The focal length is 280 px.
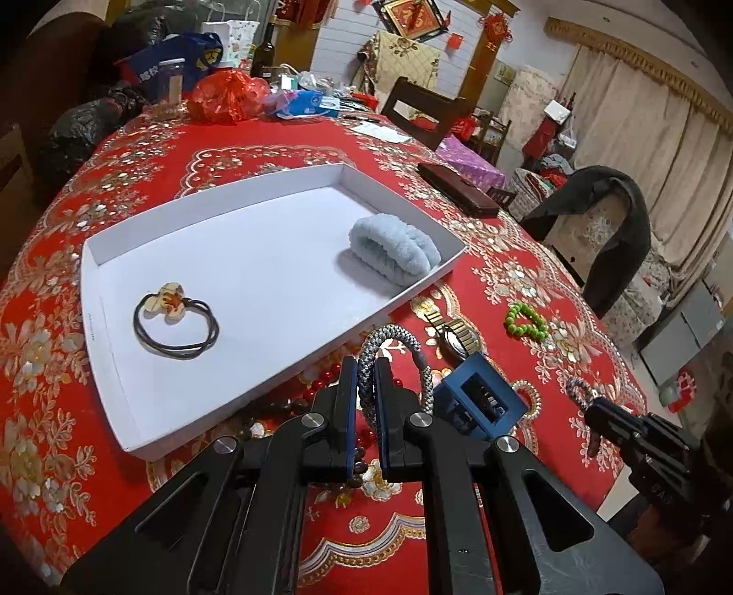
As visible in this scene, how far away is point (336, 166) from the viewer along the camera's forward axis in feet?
1.165

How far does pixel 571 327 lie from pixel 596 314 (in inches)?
40.69

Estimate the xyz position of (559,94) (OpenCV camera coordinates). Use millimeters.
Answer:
(2408, -2501, 2103)

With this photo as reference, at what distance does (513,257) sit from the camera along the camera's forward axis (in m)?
0.376

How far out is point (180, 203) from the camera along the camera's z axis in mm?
232

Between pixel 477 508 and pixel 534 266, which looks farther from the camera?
pixel 534 266

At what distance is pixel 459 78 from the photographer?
243.4cm

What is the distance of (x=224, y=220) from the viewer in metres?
0.269

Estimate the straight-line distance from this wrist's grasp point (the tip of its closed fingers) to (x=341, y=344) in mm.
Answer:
80

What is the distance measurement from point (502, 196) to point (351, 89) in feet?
3.648

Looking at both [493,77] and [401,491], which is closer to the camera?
[401,491]

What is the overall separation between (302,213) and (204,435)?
24.9 centimetres

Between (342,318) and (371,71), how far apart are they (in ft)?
9.499

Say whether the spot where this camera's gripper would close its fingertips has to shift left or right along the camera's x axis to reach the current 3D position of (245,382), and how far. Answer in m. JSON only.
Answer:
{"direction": "left", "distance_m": 0.076}

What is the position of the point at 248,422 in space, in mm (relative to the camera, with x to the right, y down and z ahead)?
(-70, 75, 151)

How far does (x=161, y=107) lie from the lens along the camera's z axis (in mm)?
484

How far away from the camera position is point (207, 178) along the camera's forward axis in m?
0.328

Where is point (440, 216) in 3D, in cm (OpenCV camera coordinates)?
(11.5, -12.3, 39.5)

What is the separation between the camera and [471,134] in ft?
9.024

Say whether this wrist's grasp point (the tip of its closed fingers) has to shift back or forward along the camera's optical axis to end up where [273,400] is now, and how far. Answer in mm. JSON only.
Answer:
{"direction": "forward", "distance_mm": 37}

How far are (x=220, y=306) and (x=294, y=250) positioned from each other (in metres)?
0.094

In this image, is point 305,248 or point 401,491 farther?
point 305,248

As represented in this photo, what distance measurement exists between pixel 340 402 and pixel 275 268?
17.8 centimetres

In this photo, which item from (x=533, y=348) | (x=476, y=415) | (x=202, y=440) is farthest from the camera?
(x=533, y=348)

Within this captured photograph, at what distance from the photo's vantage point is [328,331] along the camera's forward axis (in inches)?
8.33

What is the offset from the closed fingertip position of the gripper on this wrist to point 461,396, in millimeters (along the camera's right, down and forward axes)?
(66, 29, 41)

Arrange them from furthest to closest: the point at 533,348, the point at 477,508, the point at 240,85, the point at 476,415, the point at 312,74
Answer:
the point at 312,74, the point at 240,85, the point at 533,348, the point at 476,415, the point at 477,508
